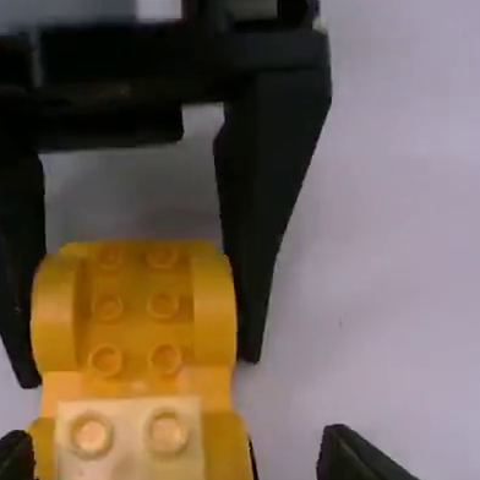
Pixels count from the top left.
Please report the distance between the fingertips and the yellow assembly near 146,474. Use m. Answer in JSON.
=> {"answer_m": 0.014}
